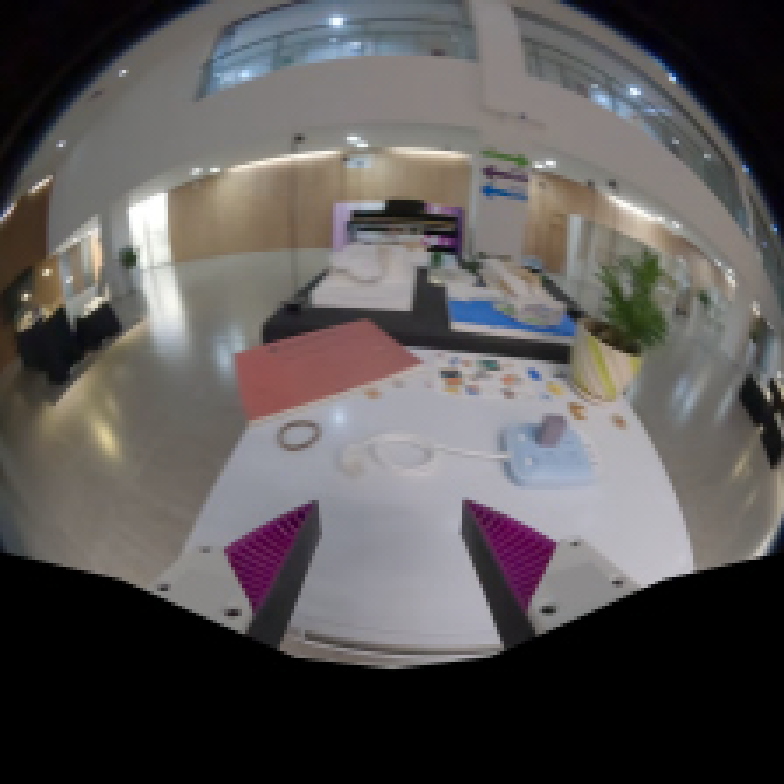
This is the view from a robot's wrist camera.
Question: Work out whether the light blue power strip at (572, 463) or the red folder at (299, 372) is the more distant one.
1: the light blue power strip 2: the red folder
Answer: 2

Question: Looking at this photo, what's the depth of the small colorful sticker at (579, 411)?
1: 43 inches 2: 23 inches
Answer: 2

